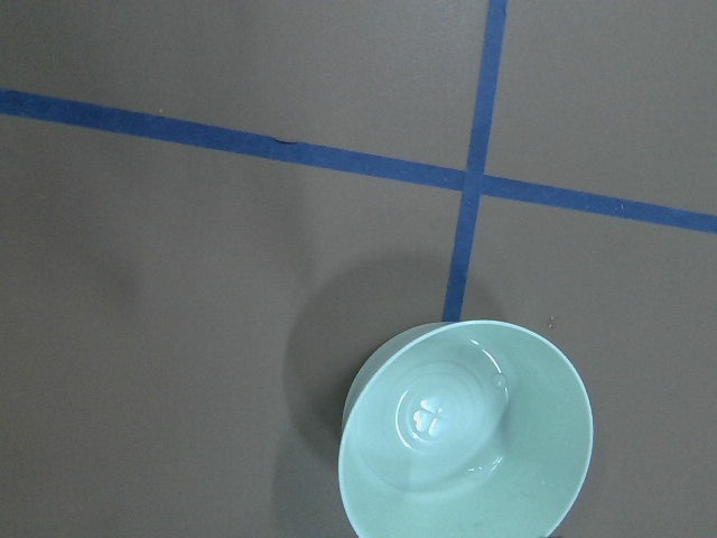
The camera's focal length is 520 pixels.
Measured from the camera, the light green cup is 10.8 inches away.
